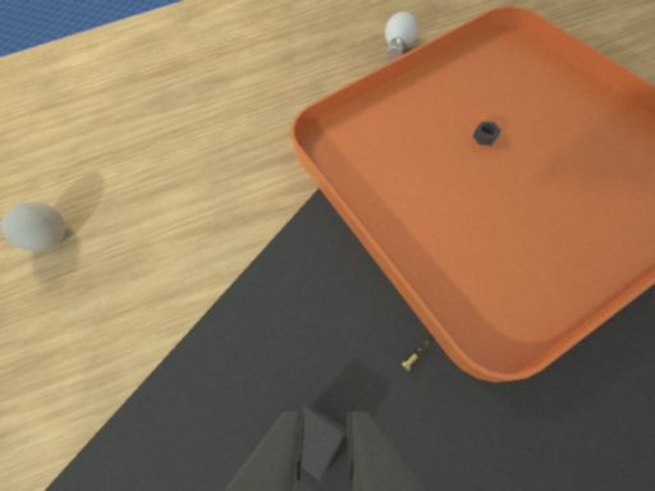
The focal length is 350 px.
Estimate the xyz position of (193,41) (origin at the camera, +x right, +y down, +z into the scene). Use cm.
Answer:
(-16.5, -25.2, 42.7)

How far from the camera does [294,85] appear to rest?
379 mm

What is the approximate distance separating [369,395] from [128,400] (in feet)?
0.577

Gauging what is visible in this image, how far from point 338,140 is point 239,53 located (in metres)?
0.186

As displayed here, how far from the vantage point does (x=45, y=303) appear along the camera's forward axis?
0.964ft

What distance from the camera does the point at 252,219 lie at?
312 millimetres

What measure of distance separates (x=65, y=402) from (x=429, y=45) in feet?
1.483

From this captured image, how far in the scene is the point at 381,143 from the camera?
330 millimetres

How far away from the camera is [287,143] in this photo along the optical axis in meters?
0.345

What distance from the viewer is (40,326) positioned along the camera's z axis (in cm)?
28.5

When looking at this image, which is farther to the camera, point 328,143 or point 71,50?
point 71,50

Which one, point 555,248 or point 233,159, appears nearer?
point 555,248

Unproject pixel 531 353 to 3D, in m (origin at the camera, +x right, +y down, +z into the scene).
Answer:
(0.142, 0.075, 0.241)

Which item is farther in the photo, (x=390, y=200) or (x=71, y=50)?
(x=71, y=50)

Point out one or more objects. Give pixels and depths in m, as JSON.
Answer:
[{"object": "nut", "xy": [489, 129], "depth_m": 0.321}, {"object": "bolt", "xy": [415, 357], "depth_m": 0.244}, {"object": "tray", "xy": [504, 205], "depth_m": 0.291}, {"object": "block", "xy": [320, 441], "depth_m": 0.207}, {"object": "ball", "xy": [33, 226], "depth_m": 0.286}, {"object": "bulb", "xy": [401, 33], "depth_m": 0.359}]

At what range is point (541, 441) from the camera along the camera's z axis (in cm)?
22.1

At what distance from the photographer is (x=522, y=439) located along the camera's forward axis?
22.3 centimetres

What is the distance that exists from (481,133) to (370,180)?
0.109 metres
